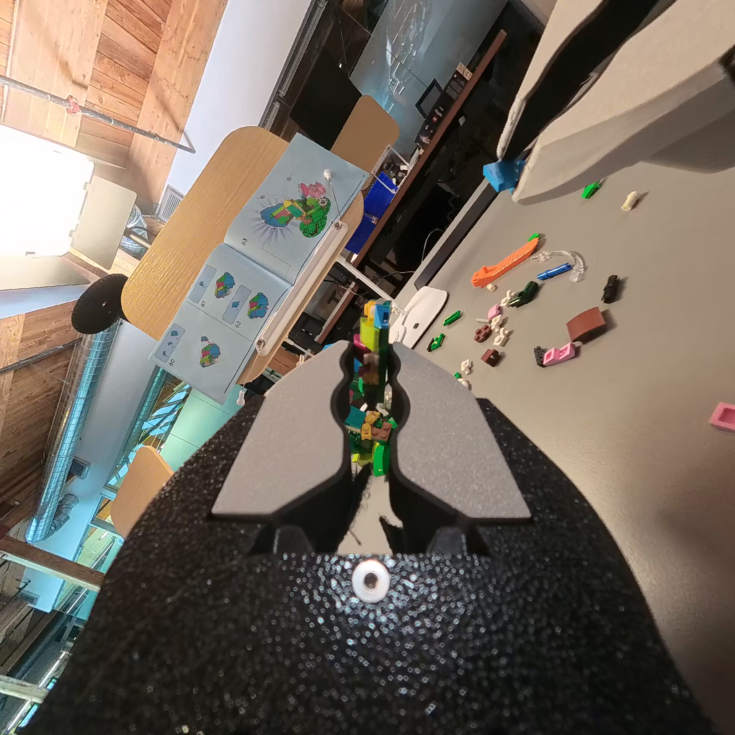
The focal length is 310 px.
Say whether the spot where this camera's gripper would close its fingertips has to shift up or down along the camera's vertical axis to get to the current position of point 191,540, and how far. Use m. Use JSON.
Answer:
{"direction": "down", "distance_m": 0.042}

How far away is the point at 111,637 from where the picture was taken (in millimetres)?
46

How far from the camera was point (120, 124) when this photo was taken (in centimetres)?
238.4

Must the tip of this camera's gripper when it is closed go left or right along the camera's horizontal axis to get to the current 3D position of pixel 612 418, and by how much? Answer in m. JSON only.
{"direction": "right", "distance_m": 0.102}

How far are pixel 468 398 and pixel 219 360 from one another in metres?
0.41

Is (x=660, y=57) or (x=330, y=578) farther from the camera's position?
(x=660, y=57)

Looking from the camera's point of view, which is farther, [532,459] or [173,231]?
[173,231]

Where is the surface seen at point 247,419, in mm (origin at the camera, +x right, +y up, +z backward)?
(-34, -14, -86)

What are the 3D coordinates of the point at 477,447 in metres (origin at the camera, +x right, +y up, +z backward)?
(0.028, -0.020, -0.078)

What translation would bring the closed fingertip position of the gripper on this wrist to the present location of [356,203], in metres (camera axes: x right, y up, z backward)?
(-0.016, 0.225, -0.297)

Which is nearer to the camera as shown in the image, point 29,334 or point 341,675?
point 341,675

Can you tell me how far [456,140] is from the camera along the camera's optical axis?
4.823 feet

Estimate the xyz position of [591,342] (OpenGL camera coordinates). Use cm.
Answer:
(11.7, 1.3, -16.0)

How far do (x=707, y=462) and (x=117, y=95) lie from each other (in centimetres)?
448.4

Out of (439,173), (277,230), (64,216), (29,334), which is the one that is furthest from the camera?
(29,334)

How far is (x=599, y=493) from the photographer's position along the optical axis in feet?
0.39

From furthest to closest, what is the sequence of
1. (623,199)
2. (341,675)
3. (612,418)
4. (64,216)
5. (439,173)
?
1. (439,173)
2. (64,216)
3. (623,199)
4. (612,418)
5. (341,675)

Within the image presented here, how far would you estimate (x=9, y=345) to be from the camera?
3.06 metres

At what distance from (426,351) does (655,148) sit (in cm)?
27.8

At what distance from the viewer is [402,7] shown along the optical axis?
291.1cm

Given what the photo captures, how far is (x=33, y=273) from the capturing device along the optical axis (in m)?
0.56

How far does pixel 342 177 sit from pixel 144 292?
327mm

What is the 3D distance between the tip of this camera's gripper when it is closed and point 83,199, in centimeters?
78.7

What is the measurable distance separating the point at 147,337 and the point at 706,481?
202.57 inches

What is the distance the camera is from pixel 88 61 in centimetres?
210.0

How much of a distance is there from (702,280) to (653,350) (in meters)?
0.04

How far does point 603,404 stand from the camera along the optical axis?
136 mm
